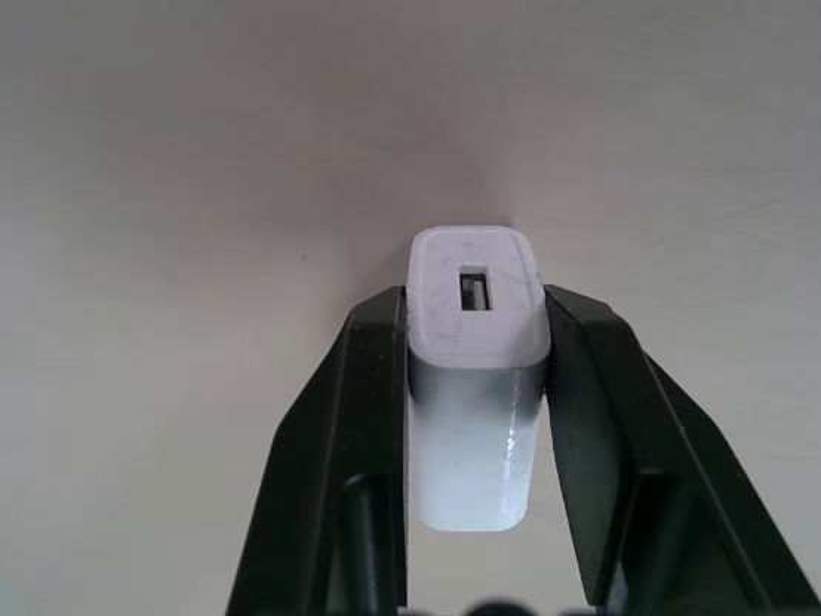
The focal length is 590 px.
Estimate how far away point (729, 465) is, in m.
0.066
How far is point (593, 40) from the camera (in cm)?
9.1
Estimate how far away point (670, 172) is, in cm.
10.4
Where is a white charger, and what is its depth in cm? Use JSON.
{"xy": [477, 351], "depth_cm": 8.7}
